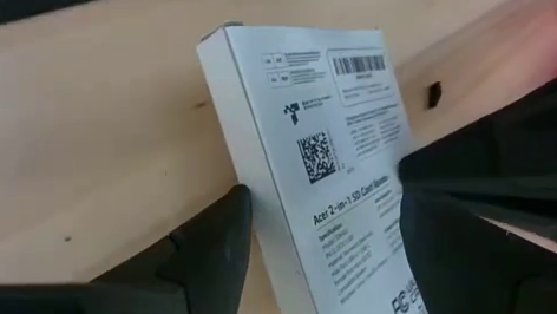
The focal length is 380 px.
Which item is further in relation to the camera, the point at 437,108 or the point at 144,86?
the point at 437,108

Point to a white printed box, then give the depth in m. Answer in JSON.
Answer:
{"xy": [323, 155], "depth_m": 0.114}

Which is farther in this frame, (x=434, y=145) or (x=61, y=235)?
(x=434, y=145)

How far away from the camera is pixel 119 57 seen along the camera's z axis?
0.402ft

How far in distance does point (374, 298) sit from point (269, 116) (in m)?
0.064

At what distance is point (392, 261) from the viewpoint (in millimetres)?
127

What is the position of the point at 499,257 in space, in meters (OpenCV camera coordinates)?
(0.038, 0.017, 0.065)

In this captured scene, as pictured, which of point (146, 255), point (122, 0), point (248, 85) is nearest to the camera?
point (146, 255)

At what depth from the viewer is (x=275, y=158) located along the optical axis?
0.336 ft

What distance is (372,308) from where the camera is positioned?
0.117m

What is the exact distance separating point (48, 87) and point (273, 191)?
0.234ft

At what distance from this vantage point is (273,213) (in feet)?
0.341

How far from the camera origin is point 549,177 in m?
0.105

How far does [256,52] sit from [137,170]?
53mm

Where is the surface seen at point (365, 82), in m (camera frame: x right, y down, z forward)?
(0.031, -0.026, 0.134)

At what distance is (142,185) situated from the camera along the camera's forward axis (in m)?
0.122

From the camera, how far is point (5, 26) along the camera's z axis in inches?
4.29

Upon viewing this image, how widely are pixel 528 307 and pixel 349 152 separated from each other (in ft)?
0.234
